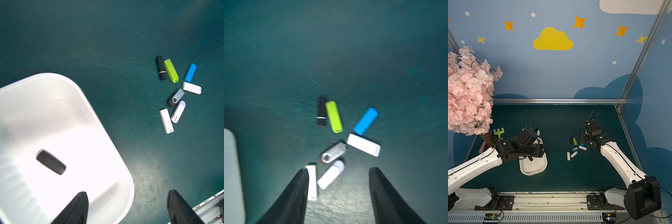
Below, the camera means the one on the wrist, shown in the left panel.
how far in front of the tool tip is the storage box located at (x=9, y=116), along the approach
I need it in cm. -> 12.7 cm
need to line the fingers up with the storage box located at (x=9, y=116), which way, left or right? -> Left
